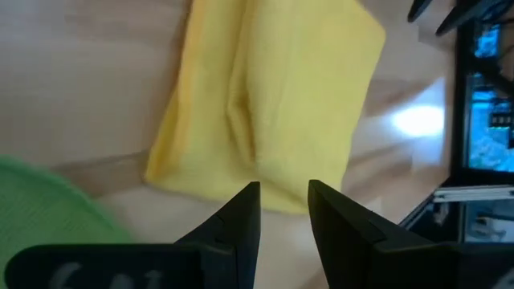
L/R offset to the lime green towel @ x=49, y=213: 78 millimeters left
